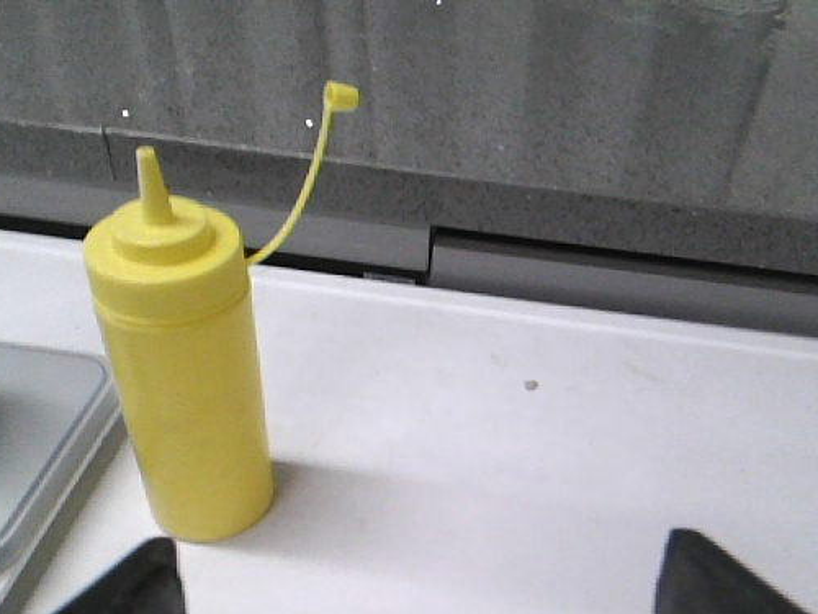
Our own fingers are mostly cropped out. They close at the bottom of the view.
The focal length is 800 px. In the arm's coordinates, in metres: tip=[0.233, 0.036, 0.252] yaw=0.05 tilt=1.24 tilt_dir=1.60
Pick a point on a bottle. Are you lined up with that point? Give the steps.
Bottle: pixel (166, 261)
Spot straight below the gripper: below the picture
Offset right in the picture ≈ -0.097 m
Offset up in the picture ≈ 0.192 m
Picture right, in the arm's axes = (cos(yaw), sin(yaw)) = (cos(0.05), sin(0.05)) = (0.999, 0.050)
Picture up, in the arm's axes = (-sin(yaw), cos(yaw)) = (-0.050, 0.999)
Move = offset right × picture right + offset up × picture up = -0.097 × (0.999, 0.050) + 0.192 × (-0.050, 0.999) = (-0.107, 0.187) m
Goal = tip + move = (0.233, 0.036) + (-0.107, 0.187) = (0.126, 0.223) m
Length of the move = √((-0.107)² + 0.187²) = 0.215 m
Lined up (within 0.02 m)? 0.215 ≥ 0.02, so no
